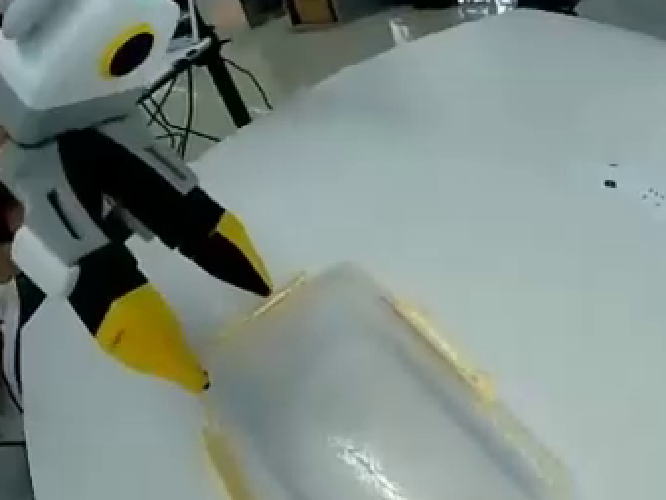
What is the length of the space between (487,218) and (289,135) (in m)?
0.318

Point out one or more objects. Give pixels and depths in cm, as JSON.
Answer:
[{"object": "container", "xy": [374, 437], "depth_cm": 22.0}]

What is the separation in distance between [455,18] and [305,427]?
3.969 meters

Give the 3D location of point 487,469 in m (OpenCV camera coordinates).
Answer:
(0.079, 0.113, 0.184)

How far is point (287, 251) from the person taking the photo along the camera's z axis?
363 mm

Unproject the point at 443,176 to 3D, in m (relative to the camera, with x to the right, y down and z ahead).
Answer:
(0.099, -0.070, 0.373)

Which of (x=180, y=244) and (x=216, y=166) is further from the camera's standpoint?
(x=216, y=166)

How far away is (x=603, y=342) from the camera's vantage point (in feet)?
0.689

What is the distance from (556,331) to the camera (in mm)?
227

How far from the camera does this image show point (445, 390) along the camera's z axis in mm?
225

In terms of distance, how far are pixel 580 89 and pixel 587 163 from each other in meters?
0.185

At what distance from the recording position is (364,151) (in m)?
0.449

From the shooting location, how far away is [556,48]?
1.868 feet

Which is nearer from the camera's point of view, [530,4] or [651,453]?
[651,453]

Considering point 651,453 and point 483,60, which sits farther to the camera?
point 483,60

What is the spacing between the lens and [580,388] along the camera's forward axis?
196 millimetres

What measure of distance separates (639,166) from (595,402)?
0.255 m

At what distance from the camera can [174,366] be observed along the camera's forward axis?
0.487ft
